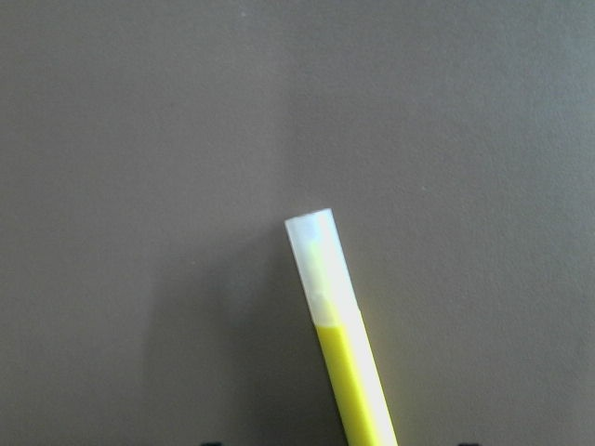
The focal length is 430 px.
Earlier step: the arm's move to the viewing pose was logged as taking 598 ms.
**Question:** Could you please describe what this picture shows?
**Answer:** A slim stick-like object, partly white and partly bright yellow, lies on a plain dark grey surface.

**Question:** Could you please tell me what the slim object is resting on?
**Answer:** A plain dark grey surface.

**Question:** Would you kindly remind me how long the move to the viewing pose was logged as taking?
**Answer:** The move to the viewing pose was logged as taking 598 ms.

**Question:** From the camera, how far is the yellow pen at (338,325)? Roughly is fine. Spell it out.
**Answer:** thirteen centimetres

